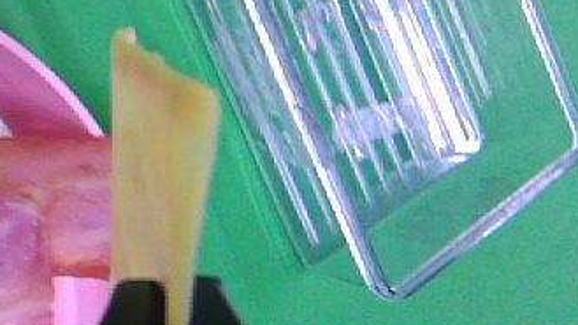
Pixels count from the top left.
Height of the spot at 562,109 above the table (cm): 4.5
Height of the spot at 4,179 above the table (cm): 3.6
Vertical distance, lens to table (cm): 28.1
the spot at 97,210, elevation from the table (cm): 3.8
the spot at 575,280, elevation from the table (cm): 0.0
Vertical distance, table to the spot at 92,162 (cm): 3.6
